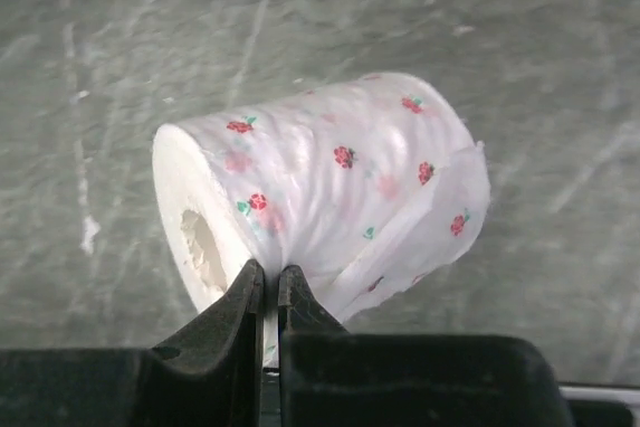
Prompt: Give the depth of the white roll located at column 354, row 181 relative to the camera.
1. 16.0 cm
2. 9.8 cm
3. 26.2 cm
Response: 1

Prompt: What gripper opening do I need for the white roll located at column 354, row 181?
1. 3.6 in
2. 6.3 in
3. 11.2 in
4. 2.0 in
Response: 1

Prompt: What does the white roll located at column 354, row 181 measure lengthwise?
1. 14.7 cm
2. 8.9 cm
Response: 1

